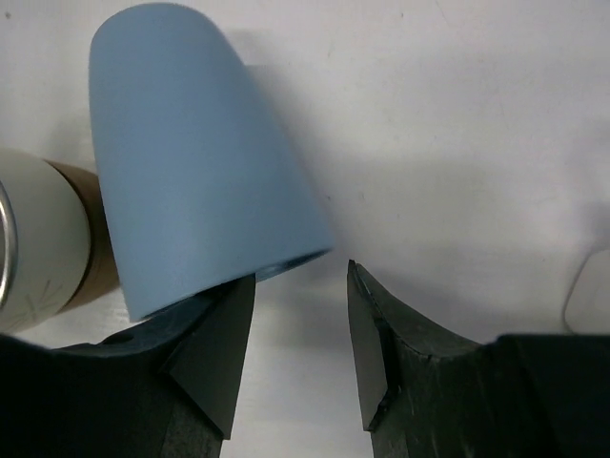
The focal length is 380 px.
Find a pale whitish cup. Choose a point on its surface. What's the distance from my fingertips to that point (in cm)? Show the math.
Where the fingertips would meet: pixel (299, 273), depth ≈ 14.9 cm
Pale whitish cup: pixel (45, 239), depth ≈ 11.9 cm
Forward = object depth - fingertip depth = 11.9 - 14.9 = -3.0 cm
Right of the fingertips ≈ -8.1 cm
Down from the fingertips ≈ -1.4 cm
Distance = √(forward² + right² + down²) = √((-3.0)² + (-8.1)² + (-1.4)²) = 8.8 cm
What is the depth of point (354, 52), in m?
0.181
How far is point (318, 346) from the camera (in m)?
0.184
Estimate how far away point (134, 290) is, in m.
0.113
